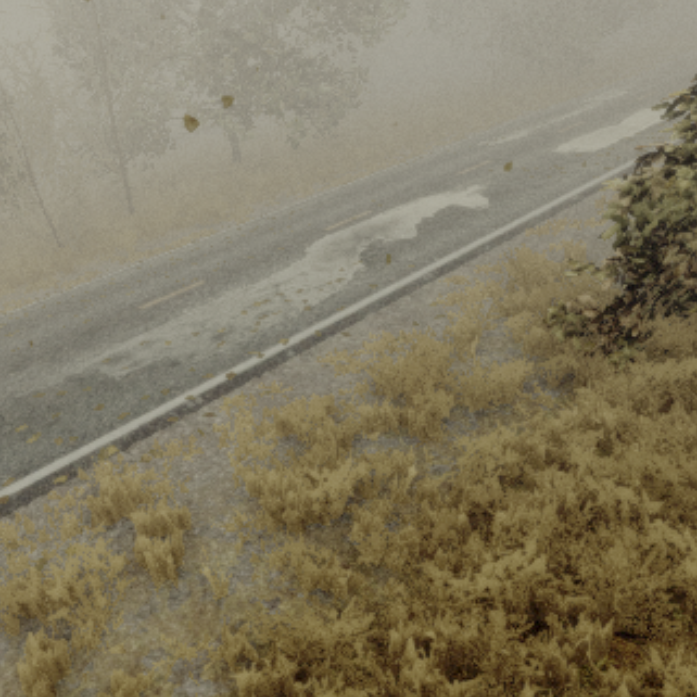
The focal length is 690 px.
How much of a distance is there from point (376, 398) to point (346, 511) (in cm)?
227

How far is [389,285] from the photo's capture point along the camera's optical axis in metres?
11.6

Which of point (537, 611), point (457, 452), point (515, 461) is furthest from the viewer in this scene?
point (457, 452)

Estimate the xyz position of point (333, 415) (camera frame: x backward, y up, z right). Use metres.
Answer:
(-7.99, -0.79, -0.21)

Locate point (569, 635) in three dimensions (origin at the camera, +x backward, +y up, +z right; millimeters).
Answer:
(-4663, -1855, 1377)

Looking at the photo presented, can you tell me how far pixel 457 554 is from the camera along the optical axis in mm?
5364

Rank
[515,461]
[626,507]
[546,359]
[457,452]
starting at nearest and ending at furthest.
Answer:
[626,507] → [515,461] → [457,452] → [546,359]

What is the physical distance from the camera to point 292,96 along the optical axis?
24904mm

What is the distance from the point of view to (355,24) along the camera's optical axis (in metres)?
26.3

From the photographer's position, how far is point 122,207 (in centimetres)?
2419

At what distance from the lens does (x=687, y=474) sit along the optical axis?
5.76m

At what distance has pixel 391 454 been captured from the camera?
6740mm

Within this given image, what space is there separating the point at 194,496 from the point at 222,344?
11.9 feet

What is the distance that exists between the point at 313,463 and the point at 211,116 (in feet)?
74.6

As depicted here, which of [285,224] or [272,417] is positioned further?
[285,224]

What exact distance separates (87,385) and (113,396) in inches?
26.0

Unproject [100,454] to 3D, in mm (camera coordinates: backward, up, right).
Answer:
(-7498, -1226, -2827)

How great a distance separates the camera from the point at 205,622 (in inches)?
199

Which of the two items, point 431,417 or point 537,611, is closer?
point 537,611

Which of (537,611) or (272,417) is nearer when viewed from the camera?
(537,611)

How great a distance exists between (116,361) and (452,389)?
4.81m

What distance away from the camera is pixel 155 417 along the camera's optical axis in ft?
26.7
